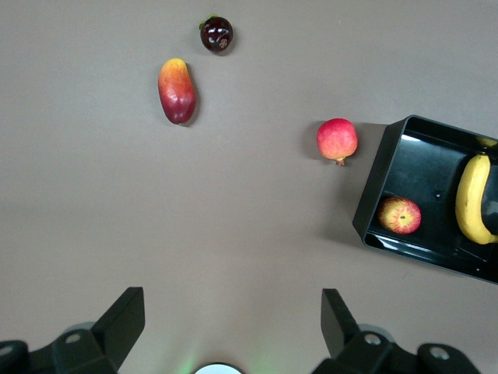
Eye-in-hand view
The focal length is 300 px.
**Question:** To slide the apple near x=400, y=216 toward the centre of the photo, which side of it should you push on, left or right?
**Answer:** Right

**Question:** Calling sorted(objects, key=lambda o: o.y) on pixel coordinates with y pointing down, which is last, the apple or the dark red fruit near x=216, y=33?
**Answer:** The apple

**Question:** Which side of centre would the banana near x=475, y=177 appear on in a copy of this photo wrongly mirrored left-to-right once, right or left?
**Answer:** Left

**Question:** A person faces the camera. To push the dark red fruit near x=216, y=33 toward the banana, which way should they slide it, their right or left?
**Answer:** Left

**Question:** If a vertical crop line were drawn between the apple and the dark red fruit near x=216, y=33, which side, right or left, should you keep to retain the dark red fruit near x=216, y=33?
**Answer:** Left

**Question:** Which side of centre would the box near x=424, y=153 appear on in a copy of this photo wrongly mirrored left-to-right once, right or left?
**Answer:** Left

